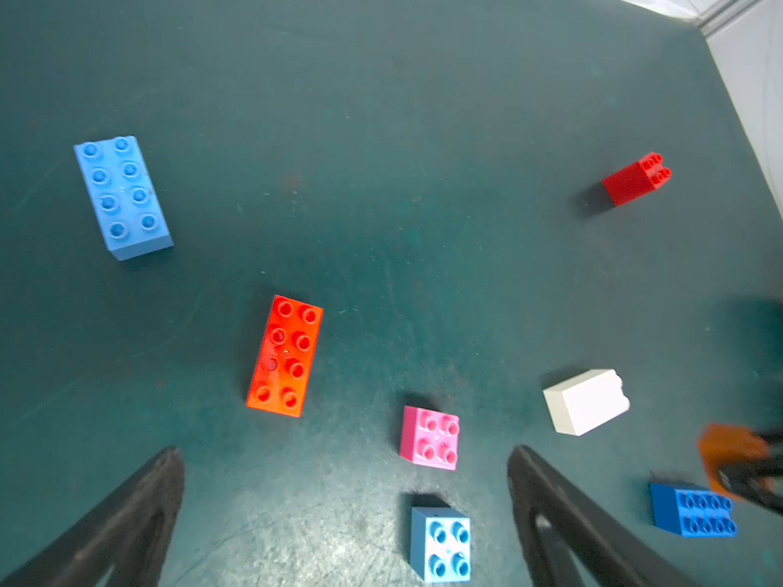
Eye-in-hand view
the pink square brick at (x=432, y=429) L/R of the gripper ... right
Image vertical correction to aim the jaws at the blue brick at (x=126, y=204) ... up
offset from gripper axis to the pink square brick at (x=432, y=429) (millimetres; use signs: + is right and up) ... 55, -82
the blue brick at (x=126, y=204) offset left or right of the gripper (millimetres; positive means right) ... -127
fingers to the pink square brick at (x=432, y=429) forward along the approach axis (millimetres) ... 86
